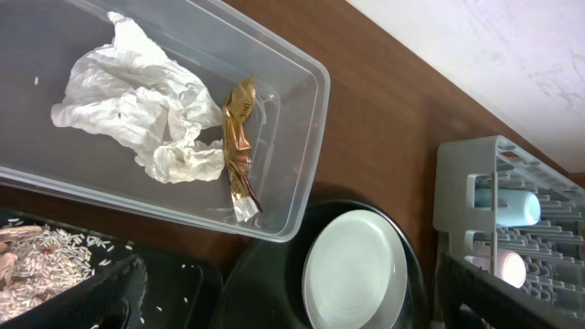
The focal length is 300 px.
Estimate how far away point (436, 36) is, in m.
0.526
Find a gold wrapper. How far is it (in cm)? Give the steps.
Position in the image: (239, 108)
Edge pixels: (238, 84), (244, 221)
Apparent size = √((244 − 238)² + (221 − 84)²) = 137 px
Real size ≈ 15.2 cm
Depth = focal length × real size / apparent size = 300 × 15.2 / 137 = 33.3 cm
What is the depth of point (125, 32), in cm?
28.9
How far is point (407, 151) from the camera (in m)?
0.529
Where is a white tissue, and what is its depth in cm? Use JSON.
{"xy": [132, 92], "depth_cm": 26.3}
